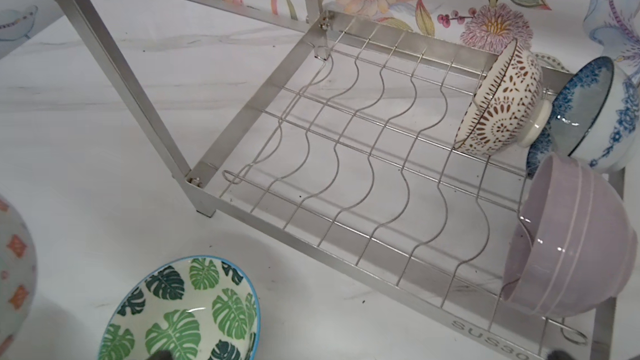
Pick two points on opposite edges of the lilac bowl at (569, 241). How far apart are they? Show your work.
Physical size: about 9.5 cm
Edge pixels: (552, 317), (597, 173)
Size in the image = sqrt((597 - 552)^2 + (317 - 173)^2) = 151 px
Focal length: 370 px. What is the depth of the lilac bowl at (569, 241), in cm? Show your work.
Depth = focal length * physical size / size in the image = 370 * 9.5 / 151 = 23.3 cm
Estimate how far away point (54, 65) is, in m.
0.571
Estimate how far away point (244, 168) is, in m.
0.436
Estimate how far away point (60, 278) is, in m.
0.375
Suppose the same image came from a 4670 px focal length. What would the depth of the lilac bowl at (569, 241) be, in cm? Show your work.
Depth = focal length * physical size / size in the image = 4670 * 9.5 / 151 = 293.8 cm
